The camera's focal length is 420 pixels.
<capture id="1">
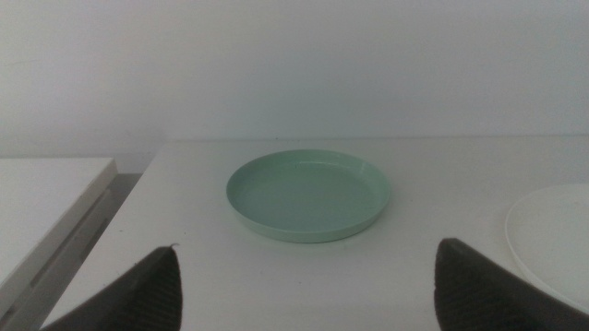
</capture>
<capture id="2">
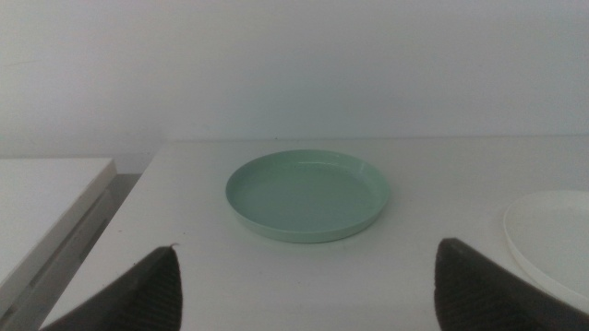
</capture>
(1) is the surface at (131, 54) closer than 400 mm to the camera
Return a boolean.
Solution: false
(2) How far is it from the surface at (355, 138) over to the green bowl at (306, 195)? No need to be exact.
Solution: about 187 mm
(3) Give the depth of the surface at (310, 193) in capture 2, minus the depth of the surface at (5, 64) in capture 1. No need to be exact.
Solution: -99 mm
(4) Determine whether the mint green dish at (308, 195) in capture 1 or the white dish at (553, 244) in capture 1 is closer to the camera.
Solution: the white dish
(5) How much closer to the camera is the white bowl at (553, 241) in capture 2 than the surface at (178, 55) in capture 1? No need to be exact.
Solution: 182 mm
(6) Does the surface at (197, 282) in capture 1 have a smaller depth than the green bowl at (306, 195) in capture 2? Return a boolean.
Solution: true
